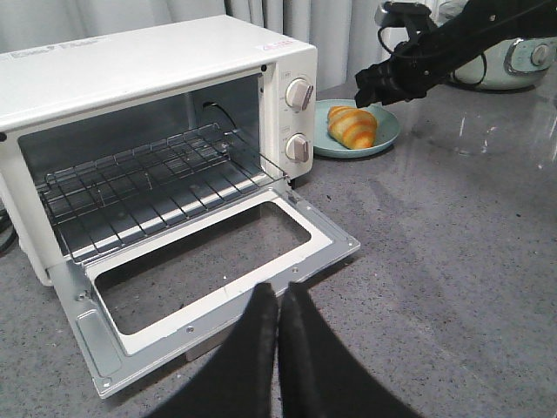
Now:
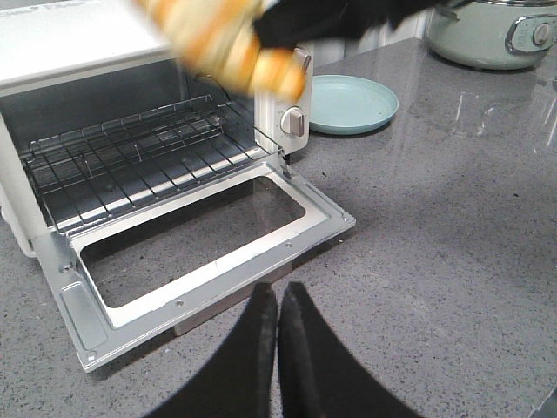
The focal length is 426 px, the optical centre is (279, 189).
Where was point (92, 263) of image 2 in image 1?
[106, 290]
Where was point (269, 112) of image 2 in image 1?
[274, 140]
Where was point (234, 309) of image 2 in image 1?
hidden
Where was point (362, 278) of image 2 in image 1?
[368, 301]
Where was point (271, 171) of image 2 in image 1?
[277, 196]
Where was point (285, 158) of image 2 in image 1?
[290, 183]
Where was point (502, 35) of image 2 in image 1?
[501, 56]
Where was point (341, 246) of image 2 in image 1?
[347, 270]
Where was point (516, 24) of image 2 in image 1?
[514, 46]
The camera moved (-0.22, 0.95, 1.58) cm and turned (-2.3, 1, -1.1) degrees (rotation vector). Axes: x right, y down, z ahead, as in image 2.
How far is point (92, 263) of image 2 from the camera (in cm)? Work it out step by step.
Same point in image 1: (106, 290)
Lens distortion: small
With the camera's turn undone = (106, 290) rotated by (2.3, -1, 1.1) degrees = (97, 269)
Parallax in y = 269 - 263 = 6 px, too small to triangulate
Depth ≈ 45.0 cm
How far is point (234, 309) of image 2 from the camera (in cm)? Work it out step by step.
Same point in image 1: hidden, so can't triangulate
Depth ≈ 40.6 cm
